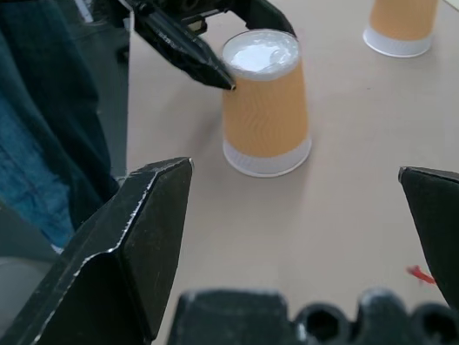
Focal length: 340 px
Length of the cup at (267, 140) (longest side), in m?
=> About 0.107 meters.
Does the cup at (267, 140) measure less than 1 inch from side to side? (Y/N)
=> N.
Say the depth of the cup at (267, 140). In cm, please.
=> About 24.6 centimeters.
